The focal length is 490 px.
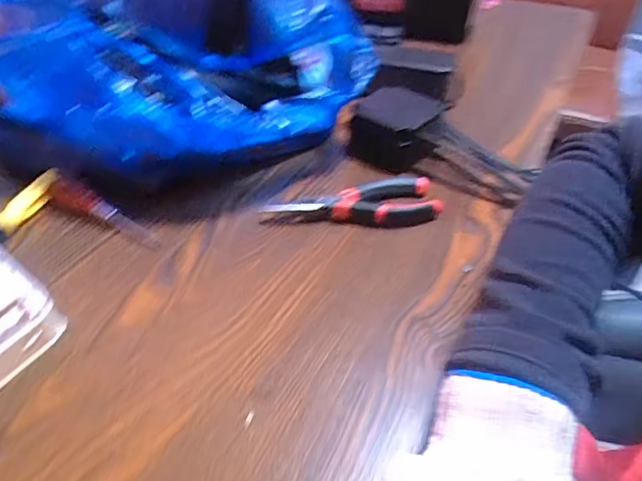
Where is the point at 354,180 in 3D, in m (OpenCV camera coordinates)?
(0.034, -0.061, 0.497)

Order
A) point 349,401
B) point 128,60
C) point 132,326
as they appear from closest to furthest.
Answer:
point 349,401, point 132,326, point 128,60

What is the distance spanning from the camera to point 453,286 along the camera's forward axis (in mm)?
390

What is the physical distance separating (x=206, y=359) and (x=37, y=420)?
109mm

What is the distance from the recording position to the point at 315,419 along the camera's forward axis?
1.031 ft

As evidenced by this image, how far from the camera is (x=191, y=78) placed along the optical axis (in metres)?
0.447

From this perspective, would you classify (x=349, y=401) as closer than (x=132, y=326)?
Yes

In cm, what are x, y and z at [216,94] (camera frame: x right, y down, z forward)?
(-9.4, -13.1, 44.0)

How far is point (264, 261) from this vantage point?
41.4cm

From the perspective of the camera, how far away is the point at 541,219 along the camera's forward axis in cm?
27.8

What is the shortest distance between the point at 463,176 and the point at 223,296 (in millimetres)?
257

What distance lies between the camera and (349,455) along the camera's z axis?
296 mm

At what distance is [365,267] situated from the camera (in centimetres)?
40.4

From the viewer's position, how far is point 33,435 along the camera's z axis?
30.4 centimetres

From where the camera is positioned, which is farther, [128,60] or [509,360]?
[128,60]

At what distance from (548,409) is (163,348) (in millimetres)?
254

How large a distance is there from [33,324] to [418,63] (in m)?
0.469

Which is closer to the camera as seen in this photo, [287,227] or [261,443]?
[261,443]

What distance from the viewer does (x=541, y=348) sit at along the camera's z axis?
0.232 metres

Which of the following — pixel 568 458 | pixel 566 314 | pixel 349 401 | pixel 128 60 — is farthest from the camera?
pixel 128 60

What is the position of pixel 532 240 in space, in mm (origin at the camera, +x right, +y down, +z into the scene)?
(118, 0, 273)

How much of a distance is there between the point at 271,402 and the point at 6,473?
6.29 inches

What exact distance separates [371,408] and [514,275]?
12.7 centimetres
